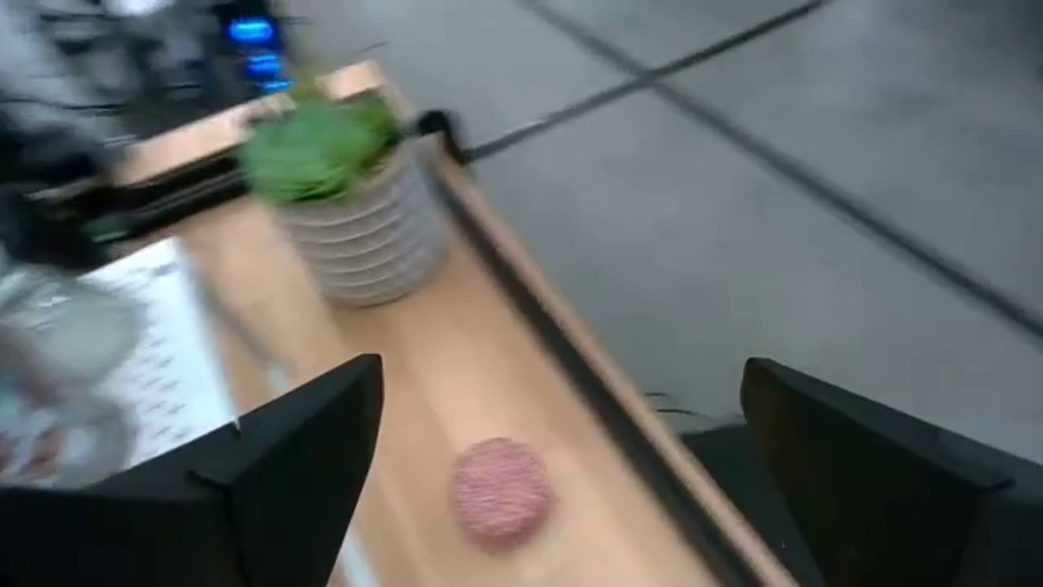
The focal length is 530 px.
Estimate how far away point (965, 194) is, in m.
1.697
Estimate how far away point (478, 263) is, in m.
0.501
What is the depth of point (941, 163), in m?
1.792
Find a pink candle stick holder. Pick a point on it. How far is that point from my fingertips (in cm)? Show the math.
Where the fingertips would meet: pixel (569, 383), depth ≈ 10.9 cm
Pink candle stick holder: pixel (499, 486), depth ≈ 33.5 cm
Ahead = object depth − fingertip depth = 33.5 − 10.9 = 22.6 cm
Right of the fingertips ≈ -2.2 cm
Down from the fingertips ≈ 10.4 cm
Straight-line distance = √(ahead² + right² + down²) = √(22.6² + (-2.2)² + 10.4²) = 25.0 cm
